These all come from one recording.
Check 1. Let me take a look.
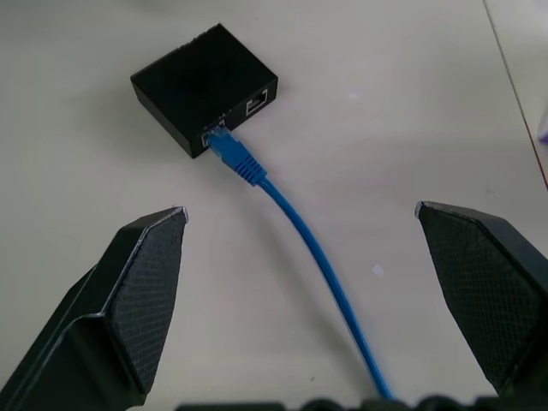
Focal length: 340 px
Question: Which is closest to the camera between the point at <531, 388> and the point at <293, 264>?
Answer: point at <531, 388>

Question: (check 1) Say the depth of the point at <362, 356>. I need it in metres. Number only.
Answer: 0.16

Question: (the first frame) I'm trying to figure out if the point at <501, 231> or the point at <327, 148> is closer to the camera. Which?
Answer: point at <501, 231>

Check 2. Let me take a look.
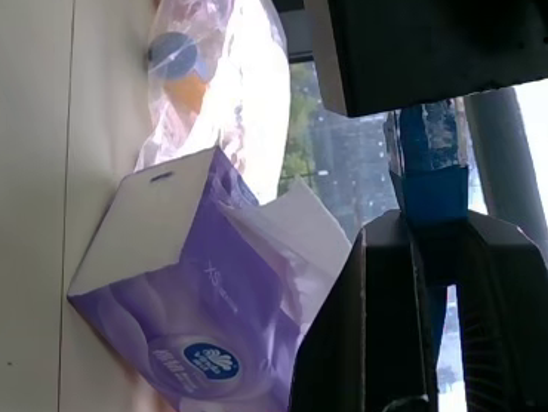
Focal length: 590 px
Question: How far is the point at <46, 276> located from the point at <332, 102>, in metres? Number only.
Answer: 0.19

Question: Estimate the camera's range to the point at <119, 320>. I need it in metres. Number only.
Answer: 0.26

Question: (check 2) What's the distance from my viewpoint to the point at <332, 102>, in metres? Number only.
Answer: 0.08

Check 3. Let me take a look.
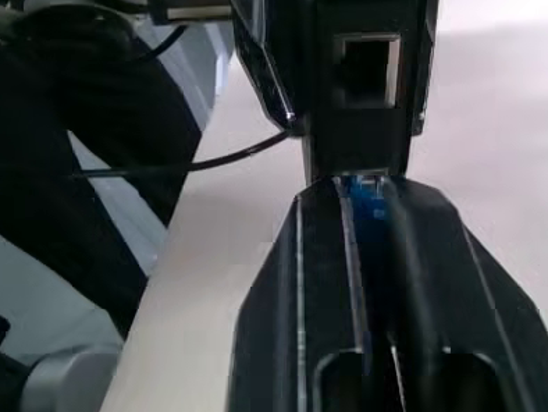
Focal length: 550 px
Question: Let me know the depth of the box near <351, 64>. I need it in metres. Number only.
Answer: 0.10

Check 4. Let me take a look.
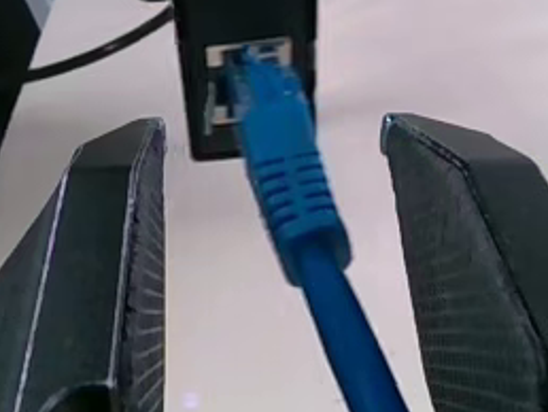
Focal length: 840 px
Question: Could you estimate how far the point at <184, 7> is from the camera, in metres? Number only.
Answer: 0.12

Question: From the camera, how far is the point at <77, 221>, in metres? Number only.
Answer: 0.07

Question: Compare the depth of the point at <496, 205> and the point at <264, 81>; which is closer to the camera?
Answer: point at <496, 205>

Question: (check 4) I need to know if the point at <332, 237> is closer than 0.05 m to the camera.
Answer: No.

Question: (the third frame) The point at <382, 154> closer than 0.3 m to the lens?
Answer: Yes.

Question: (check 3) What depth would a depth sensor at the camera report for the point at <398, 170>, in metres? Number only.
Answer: 0.11

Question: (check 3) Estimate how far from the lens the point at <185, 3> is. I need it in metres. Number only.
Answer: 0.15

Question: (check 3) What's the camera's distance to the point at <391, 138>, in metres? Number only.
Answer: 0.11

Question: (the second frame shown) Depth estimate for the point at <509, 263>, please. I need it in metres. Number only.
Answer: 0.07

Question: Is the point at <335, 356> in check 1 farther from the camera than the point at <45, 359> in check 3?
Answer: No.

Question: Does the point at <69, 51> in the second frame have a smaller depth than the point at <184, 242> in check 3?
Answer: Yes.

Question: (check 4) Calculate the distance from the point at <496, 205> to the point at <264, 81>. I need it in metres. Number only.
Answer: 0.05

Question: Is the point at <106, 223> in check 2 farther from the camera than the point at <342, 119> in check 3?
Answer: Yes.

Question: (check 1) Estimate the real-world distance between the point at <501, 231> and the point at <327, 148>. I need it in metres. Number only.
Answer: 0.14

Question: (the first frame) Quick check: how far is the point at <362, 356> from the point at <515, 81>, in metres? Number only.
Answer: 0.23

